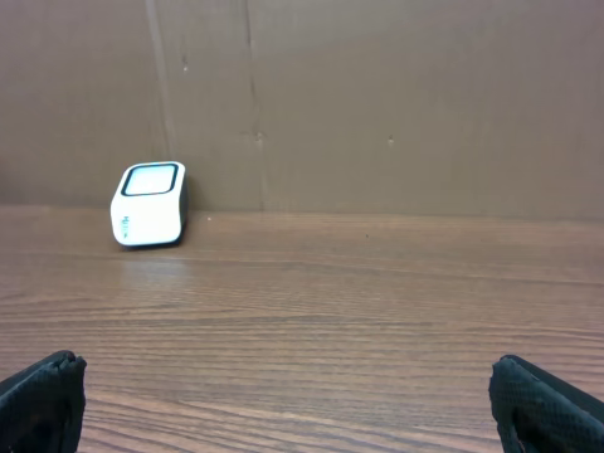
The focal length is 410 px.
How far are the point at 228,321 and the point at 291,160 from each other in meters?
0.29

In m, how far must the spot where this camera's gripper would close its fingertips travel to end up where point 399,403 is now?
0.25

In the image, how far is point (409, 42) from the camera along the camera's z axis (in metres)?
0.53

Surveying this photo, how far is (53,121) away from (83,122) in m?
0.06

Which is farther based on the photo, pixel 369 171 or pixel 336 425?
pixel 369 171

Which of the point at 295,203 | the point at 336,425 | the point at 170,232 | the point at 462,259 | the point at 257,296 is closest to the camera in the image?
the point at 336,425

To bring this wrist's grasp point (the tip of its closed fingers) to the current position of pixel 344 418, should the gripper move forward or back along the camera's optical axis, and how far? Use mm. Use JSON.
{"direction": "forward", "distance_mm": 206}

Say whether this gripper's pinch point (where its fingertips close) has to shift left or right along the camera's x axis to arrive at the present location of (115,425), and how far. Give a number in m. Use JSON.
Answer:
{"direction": "left", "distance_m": 0.138}

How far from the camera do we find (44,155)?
2.252 feet

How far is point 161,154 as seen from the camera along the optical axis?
0.65m

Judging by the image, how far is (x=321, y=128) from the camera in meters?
0.59

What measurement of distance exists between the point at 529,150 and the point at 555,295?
0.731 ft

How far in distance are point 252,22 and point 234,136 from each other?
16.0 cm

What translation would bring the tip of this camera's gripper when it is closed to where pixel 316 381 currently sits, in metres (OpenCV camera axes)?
(0.013, 0.093, 0.239)

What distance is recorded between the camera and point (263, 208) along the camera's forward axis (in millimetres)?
659

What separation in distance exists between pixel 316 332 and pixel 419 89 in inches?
14.01

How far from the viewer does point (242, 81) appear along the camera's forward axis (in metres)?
0.58

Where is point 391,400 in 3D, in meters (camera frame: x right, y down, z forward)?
(0.069, 0.134, 0.314)

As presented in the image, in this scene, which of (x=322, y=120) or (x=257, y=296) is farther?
(x=322, y=120)

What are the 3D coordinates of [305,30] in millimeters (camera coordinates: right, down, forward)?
(4, -260, 538)

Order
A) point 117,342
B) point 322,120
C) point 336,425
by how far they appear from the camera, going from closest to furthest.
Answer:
point 336,425, point 117,342, point 322,120

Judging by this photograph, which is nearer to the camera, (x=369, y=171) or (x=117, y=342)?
(x=117, y=342)

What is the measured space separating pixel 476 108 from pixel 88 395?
54.8cm

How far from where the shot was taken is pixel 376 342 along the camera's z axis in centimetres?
37.4

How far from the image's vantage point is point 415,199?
613 millimetres

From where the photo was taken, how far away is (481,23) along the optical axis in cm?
50.2

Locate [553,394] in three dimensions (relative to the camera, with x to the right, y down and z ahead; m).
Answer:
(0.047, 0.031, 0.076)
